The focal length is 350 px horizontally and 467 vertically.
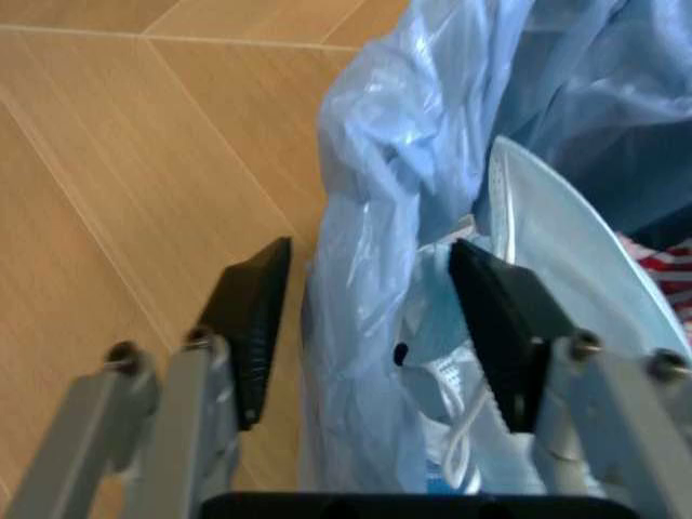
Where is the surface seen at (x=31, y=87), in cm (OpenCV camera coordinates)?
(-34.3, -14.3, 38.2)

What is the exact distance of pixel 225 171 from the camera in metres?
0.377

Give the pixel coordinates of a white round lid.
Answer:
(562,254)

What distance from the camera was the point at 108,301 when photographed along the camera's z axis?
337 millimetres

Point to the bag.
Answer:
[368,216]

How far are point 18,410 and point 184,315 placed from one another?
0.151m

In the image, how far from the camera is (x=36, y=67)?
0.388 meters

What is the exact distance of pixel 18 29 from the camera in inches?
15.70

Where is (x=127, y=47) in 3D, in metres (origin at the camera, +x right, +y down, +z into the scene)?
(-0.251, -0.187, 0.404)

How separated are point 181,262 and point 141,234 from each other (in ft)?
0.157

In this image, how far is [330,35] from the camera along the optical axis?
428mm

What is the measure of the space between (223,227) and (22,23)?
30.6 cm

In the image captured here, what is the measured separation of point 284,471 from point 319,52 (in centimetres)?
35.1

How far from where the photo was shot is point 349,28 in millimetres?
432

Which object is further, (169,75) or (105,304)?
(169,75)

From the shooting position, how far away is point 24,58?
1.280 feet

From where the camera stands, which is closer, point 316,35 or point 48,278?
point 48,278

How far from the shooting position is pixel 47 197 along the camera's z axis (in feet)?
1.165
